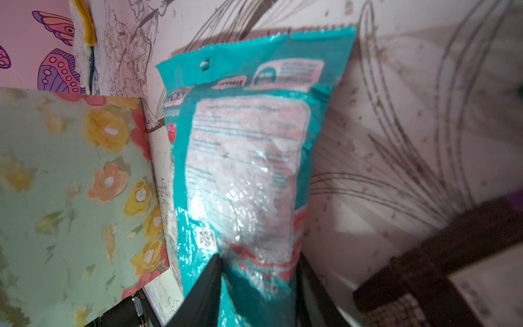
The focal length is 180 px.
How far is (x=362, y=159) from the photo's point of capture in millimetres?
68

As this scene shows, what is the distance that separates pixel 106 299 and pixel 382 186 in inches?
10.19

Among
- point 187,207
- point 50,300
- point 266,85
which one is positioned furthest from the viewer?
point 50,300

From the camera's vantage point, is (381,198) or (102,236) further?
(102,236)

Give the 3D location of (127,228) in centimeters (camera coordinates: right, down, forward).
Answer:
(-13.5, 6.8, 19.4)

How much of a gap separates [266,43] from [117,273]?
24.2 centimetres

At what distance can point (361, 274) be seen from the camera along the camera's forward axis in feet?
0.247

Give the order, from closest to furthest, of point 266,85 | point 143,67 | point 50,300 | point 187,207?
point 266,85
point 187,207
point 50,300
point 143,67

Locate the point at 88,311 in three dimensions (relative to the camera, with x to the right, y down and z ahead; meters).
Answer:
(-0.155, 0.132, 0.171)

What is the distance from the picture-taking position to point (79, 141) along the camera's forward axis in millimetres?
152

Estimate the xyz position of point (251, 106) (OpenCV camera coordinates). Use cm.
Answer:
(-0.2, -1.7, 6.5)

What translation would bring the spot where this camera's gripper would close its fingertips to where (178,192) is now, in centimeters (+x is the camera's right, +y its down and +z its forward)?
(-4.0, -3.4, 0.3)

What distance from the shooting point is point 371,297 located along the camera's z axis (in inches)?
2.72

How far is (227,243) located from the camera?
0.252ft

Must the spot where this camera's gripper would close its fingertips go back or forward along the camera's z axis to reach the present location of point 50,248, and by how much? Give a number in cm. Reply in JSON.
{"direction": "forward", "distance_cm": 4.3}

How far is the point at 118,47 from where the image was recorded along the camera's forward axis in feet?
0.783

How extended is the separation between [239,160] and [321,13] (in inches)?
2.38

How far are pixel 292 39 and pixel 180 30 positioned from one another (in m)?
0.102

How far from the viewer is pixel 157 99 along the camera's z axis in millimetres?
181

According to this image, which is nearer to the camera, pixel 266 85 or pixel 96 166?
pixel 266 85

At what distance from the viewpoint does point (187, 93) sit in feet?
0.330

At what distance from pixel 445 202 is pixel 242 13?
0.111 meters

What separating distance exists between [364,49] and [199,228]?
0.095m

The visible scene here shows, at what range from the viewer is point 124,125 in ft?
0.614

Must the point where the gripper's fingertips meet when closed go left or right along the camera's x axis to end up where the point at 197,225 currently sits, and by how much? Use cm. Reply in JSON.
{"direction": "left", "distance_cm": 2.7}

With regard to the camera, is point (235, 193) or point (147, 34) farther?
point (147, 34)

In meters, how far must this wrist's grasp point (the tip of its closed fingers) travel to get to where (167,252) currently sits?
0.196
